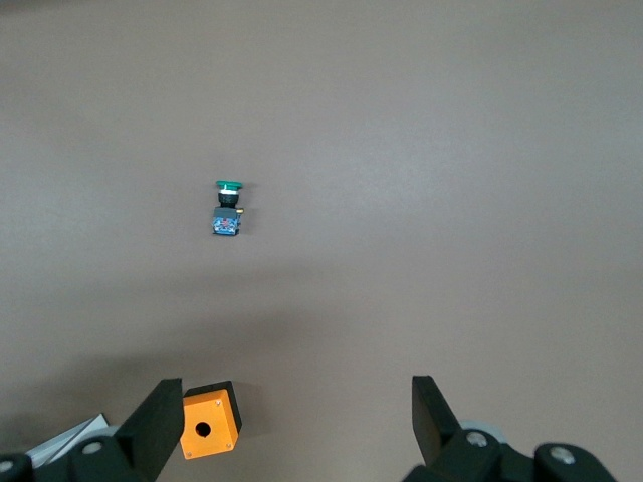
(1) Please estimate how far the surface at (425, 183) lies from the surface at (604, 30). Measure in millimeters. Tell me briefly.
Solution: 342 mm or so.
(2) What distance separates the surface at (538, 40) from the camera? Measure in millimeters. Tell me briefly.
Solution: Close to 569 mm.
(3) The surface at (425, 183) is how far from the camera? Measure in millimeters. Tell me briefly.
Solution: Its depth is about 586 mm.
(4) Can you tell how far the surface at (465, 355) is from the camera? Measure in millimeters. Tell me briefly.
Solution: 608 mm.
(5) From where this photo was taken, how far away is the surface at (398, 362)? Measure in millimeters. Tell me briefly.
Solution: I'd say 609 mm.
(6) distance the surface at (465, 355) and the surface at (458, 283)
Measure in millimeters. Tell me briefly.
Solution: Around 116 mm, point to point.
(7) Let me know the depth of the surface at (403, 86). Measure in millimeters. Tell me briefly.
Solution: 574 mm, roughly.
